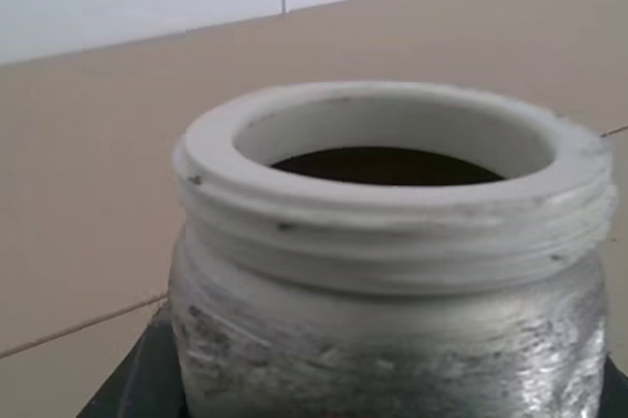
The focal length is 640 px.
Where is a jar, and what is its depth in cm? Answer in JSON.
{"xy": [423, 307], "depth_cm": 5.4}
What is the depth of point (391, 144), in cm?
7.3
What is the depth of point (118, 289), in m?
0.234
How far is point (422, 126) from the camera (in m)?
0.071
